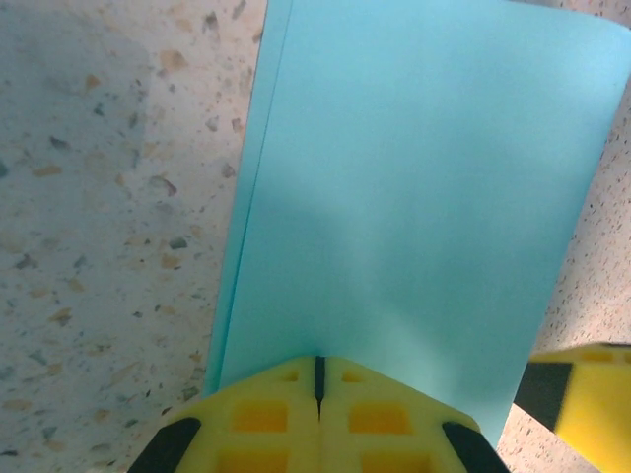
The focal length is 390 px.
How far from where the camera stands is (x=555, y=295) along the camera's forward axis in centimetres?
16.2

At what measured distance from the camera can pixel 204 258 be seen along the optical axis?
0.233 feet

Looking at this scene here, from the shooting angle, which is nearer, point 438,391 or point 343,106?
point 343,106

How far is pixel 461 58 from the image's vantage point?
8.8 centimetres

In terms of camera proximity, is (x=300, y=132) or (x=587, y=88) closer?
(x=300, y=132)

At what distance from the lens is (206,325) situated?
75mm

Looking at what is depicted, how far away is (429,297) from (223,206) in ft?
0.208

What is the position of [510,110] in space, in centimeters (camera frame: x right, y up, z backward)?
(5.2, 3.3, -10.1)

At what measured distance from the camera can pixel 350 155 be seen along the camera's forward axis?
8.1 centimetres

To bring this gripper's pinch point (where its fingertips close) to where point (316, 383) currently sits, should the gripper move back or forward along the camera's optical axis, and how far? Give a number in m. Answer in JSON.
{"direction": "back", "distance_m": 0.018}

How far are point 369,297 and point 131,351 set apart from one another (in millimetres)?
53

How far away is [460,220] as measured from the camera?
10.3cm

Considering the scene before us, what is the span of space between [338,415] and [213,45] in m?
0.065

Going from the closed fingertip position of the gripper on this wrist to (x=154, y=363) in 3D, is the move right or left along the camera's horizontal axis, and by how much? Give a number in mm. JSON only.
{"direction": "left", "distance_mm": 31}

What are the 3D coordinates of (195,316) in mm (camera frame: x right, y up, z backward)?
(-23, -15, -73)

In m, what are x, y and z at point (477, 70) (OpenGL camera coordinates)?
(0.039, 0.040, -0.092)

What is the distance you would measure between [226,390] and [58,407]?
28 mm

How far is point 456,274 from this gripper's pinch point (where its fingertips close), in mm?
48

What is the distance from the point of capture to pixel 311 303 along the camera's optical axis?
86 mm

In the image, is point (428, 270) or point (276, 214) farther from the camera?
point (428, 270)

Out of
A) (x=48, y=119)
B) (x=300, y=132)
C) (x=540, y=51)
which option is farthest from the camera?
(x=540, y=51)

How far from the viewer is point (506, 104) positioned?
100 millimetres

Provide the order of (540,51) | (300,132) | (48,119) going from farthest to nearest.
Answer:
(540,51) > (300,132) > (48,119)

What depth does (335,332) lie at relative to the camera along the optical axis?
92 millimetres

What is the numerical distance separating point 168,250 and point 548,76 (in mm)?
107

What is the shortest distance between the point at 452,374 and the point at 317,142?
8.8cm

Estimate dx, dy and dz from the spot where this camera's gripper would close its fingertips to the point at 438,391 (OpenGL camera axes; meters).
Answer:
(0.037, -0.014, -0.026)
